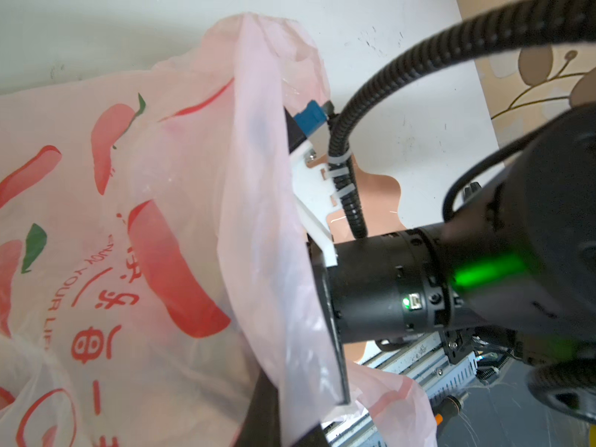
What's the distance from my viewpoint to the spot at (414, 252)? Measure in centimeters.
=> 13.8 cm
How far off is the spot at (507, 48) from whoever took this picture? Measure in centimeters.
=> 6.3 cm
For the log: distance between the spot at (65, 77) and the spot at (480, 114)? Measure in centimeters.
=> 76.6 cm
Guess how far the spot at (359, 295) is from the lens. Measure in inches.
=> 5.3 in
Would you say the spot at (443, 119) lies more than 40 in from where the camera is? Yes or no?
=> no
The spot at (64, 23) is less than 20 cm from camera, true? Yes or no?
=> no
